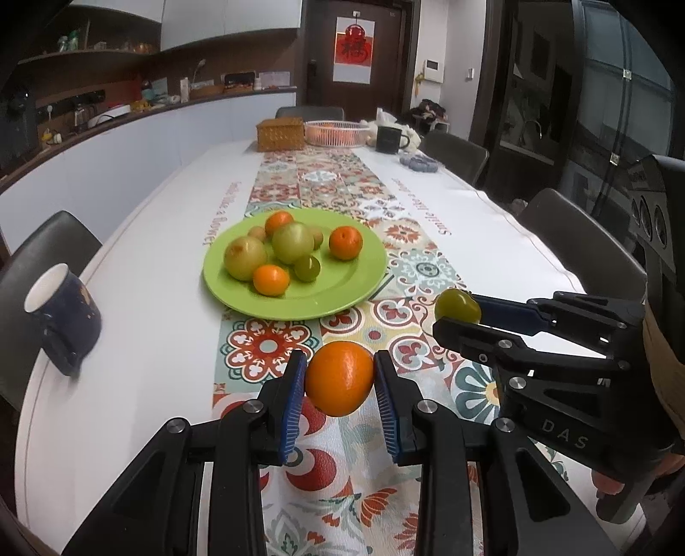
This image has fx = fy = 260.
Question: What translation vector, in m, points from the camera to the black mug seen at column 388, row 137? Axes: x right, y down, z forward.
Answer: (0.170, -0.526, 0.786)

